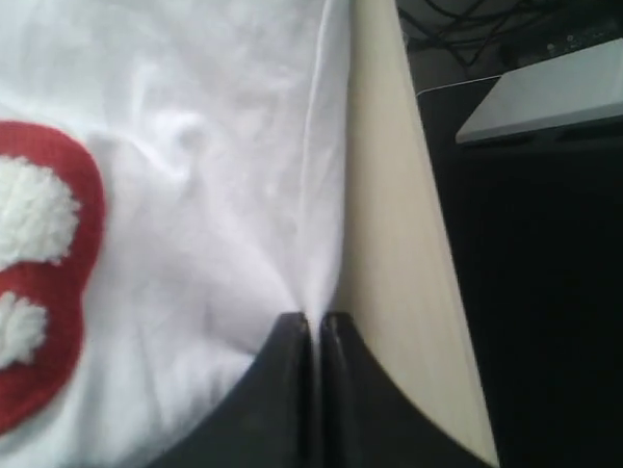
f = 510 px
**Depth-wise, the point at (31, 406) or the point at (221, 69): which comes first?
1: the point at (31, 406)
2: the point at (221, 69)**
1

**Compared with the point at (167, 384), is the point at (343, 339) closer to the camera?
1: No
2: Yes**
2

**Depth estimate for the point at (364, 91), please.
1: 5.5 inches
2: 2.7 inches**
1

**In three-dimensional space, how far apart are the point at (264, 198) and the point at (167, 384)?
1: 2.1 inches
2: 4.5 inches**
1

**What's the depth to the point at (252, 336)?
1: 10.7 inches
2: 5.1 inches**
2

